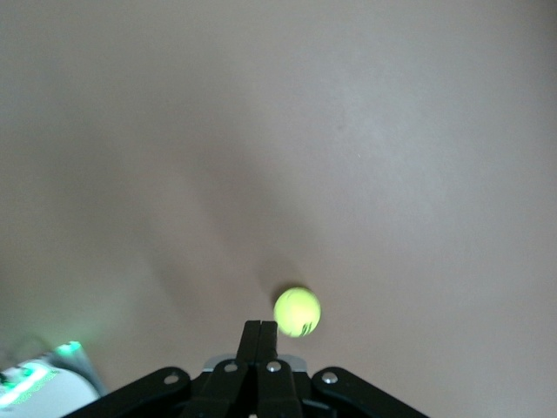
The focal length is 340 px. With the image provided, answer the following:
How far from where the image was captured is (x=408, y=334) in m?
0.48

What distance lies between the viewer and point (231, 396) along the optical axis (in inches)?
3.89

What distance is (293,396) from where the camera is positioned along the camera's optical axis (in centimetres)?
9.8

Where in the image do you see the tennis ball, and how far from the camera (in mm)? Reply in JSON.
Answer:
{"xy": [298, 311], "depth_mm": 432}

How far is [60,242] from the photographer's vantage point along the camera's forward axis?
1.659ft

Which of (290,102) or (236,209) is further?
(236,209)

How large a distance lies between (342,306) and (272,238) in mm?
139

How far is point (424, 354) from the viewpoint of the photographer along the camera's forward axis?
48.1cm

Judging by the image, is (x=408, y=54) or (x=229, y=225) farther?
(x=229, y=225)

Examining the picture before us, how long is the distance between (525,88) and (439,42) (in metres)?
0.11

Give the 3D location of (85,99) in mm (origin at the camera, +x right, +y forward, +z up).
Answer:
(-262, 448, 151)

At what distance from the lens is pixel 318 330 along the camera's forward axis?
1.616ft

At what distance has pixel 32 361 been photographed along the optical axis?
0.54 metres

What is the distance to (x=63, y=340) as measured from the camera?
1.802ft

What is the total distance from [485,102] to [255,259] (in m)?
0.35

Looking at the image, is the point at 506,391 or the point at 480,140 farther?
the point at 506,391

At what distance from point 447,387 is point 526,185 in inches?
12.04

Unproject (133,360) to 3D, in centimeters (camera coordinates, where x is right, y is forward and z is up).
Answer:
(-23.9, 54.3, -23.9)
